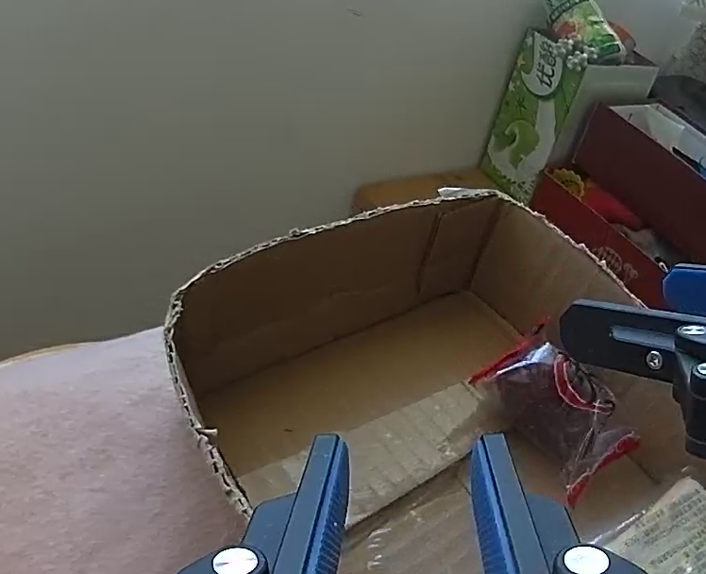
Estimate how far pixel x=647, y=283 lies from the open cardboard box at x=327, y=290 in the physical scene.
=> 0.562 m.
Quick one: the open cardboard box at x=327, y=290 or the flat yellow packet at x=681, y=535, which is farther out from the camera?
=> The open cardboard box.
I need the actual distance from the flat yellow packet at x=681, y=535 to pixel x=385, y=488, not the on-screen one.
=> 0.112 m.
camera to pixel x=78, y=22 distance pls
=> 0.460 m.
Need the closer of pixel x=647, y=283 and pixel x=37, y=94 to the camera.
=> Pixel x=37, y=94.
